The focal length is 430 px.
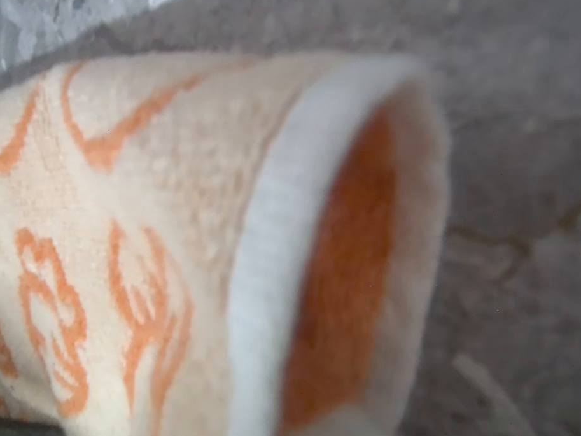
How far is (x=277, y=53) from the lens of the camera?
0.070 metres

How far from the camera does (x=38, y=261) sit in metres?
0.097

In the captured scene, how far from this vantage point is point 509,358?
2.45 inches

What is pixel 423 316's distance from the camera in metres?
0.066

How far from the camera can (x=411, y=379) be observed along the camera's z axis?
6.9cm

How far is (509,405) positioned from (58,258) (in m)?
0.088

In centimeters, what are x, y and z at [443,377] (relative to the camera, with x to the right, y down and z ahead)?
(2.1, 2.2, 6.7)

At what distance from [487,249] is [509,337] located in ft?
0.037

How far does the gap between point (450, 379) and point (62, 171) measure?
77 millimetres

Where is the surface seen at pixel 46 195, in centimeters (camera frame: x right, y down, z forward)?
(-5.4, -0.5, 8.6)

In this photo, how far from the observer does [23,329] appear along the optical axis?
0.113 m

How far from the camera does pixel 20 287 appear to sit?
10.5cm

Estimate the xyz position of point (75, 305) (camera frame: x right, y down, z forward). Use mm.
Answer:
(-52, 20, 93)

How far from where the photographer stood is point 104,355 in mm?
93

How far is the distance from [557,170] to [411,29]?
23mm

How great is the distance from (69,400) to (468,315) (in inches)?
4.13

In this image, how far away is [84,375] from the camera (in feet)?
0.333

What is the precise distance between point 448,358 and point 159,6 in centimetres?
7.5
